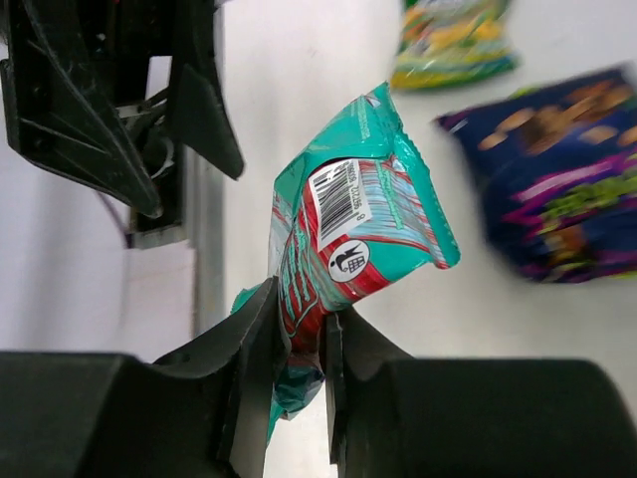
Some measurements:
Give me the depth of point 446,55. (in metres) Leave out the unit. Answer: 0.418
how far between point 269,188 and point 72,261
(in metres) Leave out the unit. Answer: 0.320
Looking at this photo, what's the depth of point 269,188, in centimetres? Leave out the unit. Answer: 48.5
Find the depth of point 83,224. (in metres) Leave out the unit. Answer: 0.578
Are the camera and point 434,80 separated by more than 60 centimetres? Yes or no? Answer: no
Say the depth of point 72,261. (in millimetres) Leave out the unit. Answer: 561
